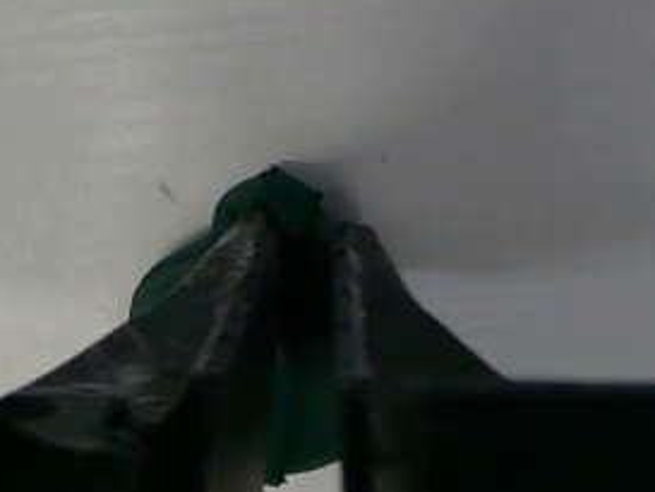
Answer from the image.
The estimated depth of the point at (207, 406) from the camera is 7.9 centimeters.
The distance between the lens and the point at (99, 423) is 6.9 centimeters.
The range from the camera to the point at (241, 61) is 13.8 centimeters.
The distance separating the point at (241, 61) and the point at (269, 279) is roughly 3.4 centimeters.
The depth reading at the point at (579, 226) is 14.6 centimeters.
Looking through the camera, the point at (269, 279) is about 12.8 centimeters away.
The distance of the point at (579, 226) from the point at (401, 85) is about 3.6 centimeters.
